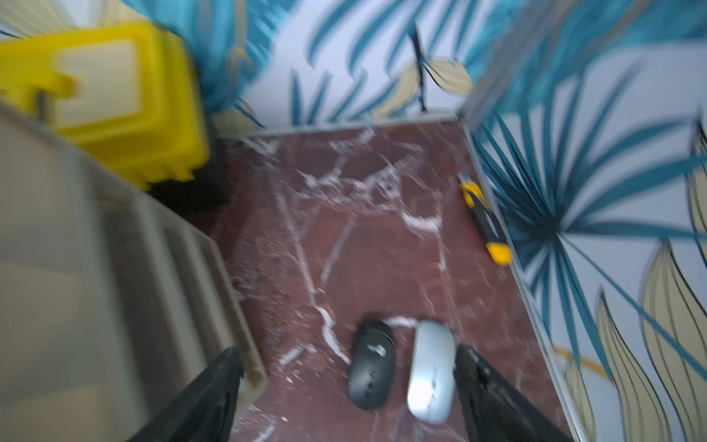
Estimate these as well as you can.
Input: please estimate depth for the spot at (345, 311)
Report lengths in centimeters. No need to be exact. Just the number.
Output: 37
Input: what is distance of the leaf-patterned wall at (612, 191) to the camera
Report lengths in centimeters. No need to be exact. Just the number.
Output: 30
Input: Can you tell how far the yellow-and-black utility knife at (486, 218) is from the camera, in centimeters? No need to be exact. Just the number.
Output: 41
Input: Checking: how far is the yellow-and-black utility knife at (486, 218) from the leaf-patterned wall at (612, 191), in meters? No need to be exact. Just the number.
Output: 0.15
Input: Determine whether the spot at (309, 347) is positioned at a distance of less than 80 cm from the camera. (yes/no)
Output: yes
